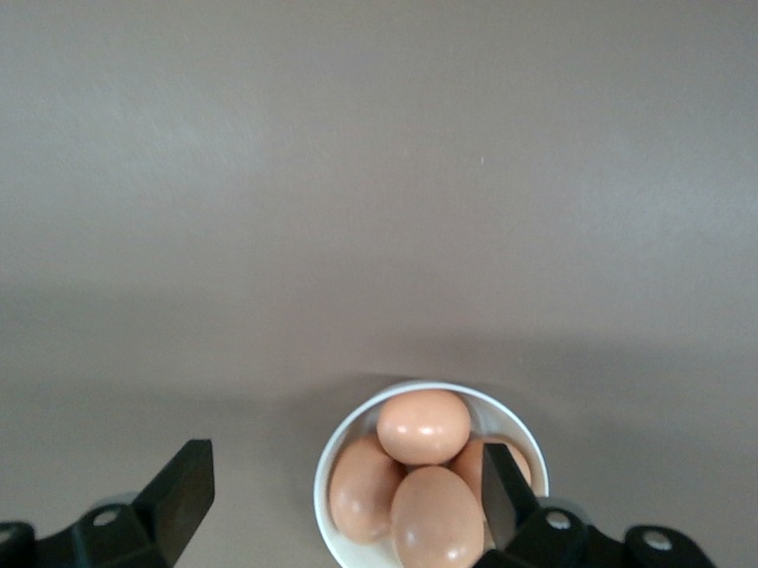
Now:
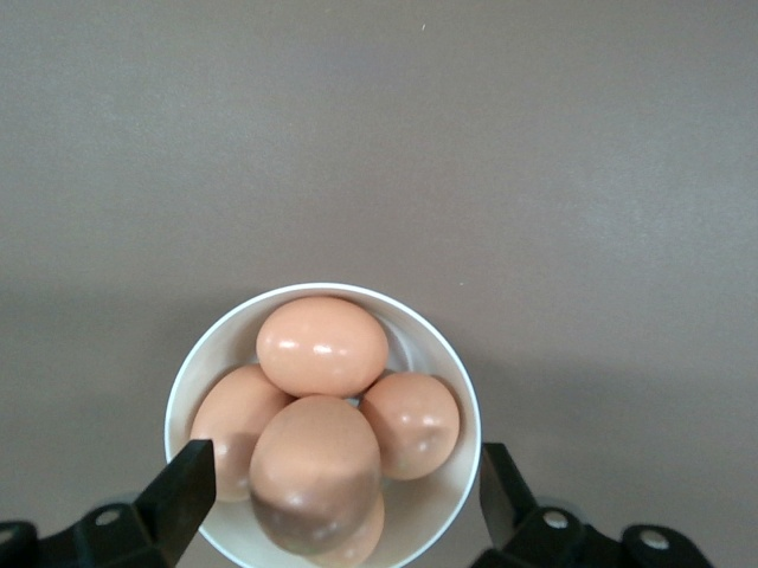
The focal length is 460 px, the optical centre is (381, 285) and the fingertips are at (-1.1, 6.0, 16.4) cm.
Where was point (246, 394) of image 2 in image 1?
[371, 465]
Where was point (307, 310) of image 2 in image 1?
[413, 401]
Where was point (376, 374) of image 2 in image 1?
[464, 442]
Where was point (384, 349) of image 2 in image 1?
[468, 422]
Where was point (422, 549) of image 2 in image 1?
out of view
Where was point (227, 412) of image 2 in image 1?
[359, 481]
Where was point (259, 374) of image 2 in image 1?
[378, 448]
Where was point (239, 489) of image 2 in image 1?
[372, 537]
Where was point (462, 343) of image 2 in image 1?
[523, 406]
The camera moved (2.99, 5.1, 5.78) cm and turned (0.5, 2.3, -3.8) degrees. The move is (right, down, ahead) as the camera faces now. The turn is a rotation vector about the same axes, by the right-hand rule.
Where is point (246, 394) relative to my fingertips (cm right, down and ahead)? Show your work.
In image 1: (371, 465)
Lens distortion: small
Corrected for the turn = (371, 465) rotated by (-0.5, -2.3, 3.8) degrees = (340, 468)
Disparity in x = 340 − 246 = 94 px
Pixels from centre = 340 − 381 = -41 px
Depth = (focal length × move right − pixels from centre × move ahead) / disparity = (460 × 2.99 − (-41) × 5.78) / 94 = (1375.4 − (-236.98)) / 94 = 1612.38 / 94 = 17.2 cm
Right of the camera = (x − centre x) × depth / focal length = (246 − 381) × 17.2 / 460 = -5.0 cm
Down from the camera = (y − centre y) × depth / focal length = (394 − 285) × 17.2 / 460 = 4.1 cm
Offset = (right, down, depth) − fingertips = (-5.0, 4.1, 17.2) − (-1.1, 6.0, 16.4) = (-3.9, -1.9, 0.8) cm
If I closed now, would that point be between the fingertips? no
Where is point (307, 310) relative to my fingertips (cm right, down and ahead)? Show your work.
In image 1: (413, 401)
Lens distortion: small
Corrected for the turn = (413, 401) rotated by (-0.5, -2.3, 3.8) degrees = (387, 406)
Disparity in y = 406 − 310 = 96 px
Pixels from centre = 406 − 285 = 121 px
Depth = (focal length × move down − pixels from centre × move ahead) / disparity = (460 × 5.1 − 121 × 5.78) / 96 = (2346 − 699.38) / 96 = 1646.62 / 96 = 17.2 cm
Right of the camera = (x − centre x) × depth / focal length = (307 − 381) × 17.2 / 460 = -2.8 cm
Down from the camera = (y − centre y) × depth / focal length = (310 − 285) × 17.2 / 460 = 0.9 cm
Offset = (right, down, depth) − fingertips = (-2.8, 0.9, 17.2) − (-1.1, 6.0, 16.4) = (-1.7, -5.1, 0.8) cm
If I closed now, would that point be between the fingertips? no
